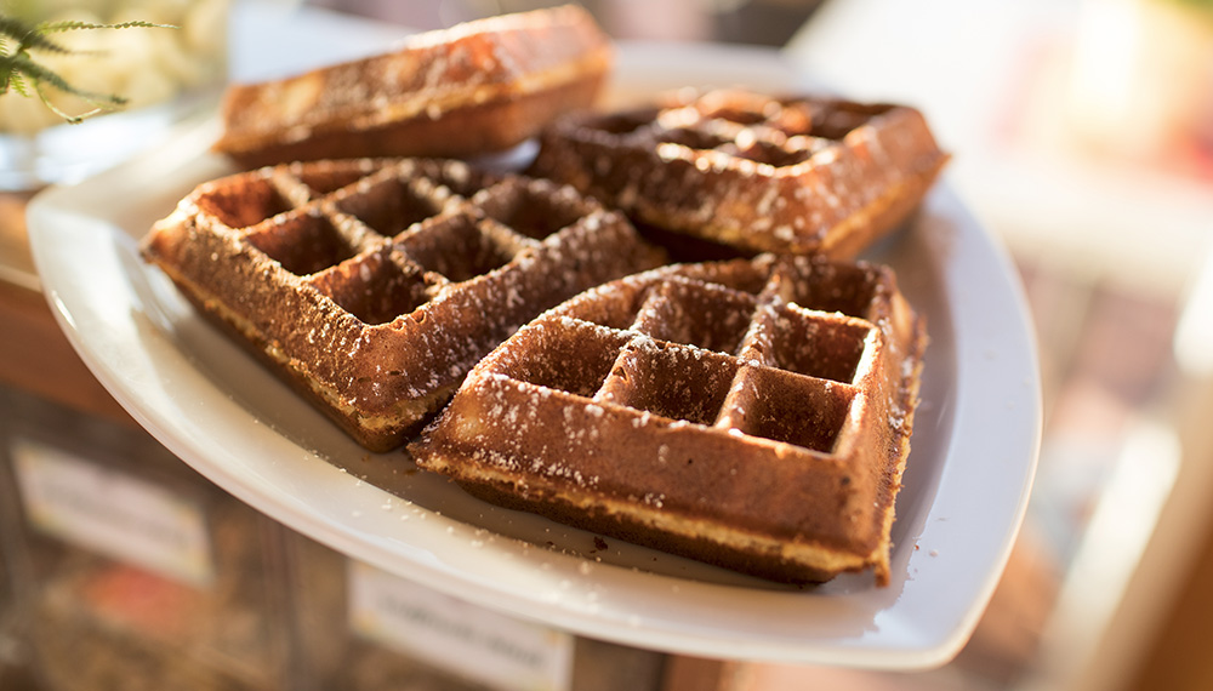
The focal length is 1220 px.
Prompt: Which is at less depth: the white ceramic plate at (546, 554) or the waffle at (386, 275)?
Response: white ceramic plate

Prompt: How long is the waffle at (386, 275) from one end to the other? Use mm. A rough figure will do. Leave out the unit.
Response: 131

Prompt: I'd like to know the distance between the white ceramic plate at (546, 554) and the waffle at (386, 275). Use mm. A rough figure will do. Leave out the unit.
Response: 99

